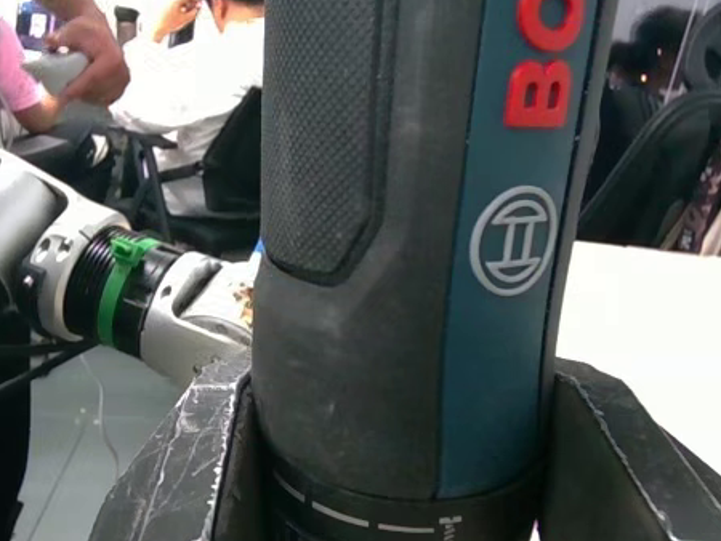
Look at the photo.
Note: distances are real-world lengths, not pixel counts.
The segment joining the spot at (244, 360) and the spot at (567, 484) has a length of 2 inches.
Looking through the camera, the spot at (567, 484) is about 3 inches away.
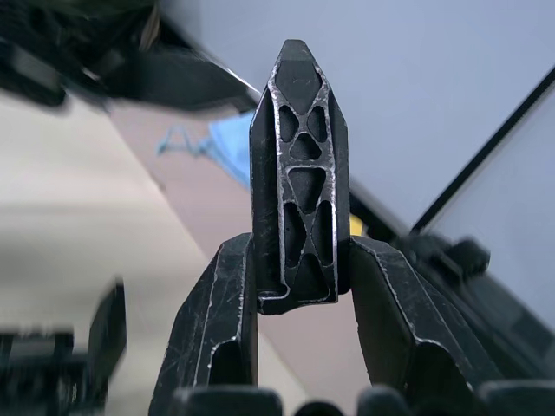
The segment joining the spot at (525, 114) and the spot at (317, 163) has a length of 31 inches.
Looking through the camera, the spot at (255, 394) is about 2 inches away.
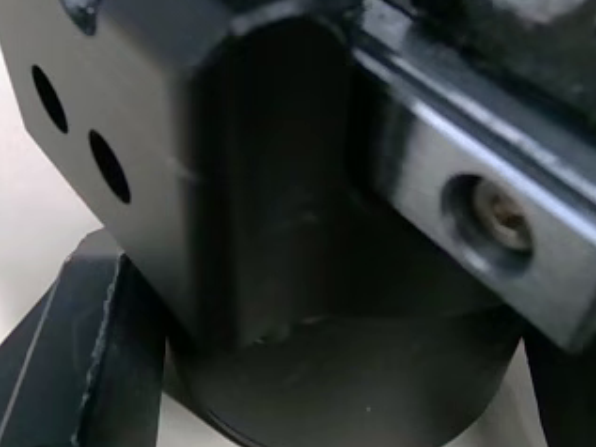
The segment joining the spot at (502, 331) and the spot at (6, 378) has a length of 2 inches.
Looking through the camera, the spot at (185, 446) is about 4 inches away.
